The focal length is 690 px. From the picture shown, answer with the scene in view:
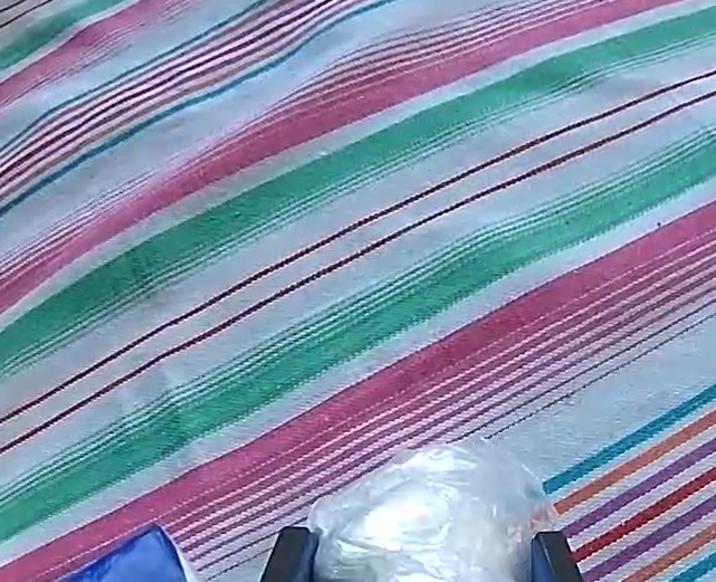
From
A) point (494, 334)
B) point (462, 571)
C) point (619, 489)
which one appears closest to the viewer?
point (462, 571)

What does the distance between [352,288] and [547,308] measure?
46 millimetres

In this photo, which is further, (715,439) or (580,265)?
(580,265)

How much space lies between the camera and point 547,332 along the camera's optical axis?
0.486 feet

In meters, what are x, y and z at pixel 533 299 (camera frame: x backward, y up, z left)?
(-0.152, -0.002, -0.040)

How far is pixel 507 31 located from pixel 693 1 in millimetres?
64

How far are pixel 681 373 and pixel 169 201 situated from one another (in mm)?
140

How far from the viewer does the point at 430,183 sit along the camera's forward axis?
173mm

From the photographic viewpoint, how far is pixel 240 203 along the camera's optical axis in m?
0.182

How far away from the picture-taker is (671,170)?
16.2 centimetres

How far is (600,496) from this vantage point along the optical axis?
12.9 cm

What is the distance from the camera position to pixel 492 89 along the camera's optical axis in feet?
0.605

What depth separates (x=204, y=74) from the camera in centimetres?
21.0

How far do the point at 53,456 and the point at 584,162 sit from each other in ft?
0.510

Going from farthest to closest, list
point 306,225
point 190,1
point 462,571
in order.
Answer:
point 190,1 → point 306,225 → point 462,571

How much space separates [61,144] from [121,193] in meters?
0.038

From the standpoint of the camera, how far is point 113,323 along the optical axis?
17.4 centimetres

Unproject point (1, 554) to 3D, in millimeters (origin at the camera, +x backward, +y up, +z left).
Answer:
(-150, -65, 93)

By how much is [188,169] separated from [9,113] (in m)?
0.093

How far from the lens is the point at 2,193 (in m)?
0.207

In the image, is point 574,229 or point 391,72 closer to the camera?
point 574,229

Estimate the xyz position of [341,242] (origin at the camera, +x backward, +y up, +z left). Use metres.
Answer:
(-0.170, 0.012, 0.004)
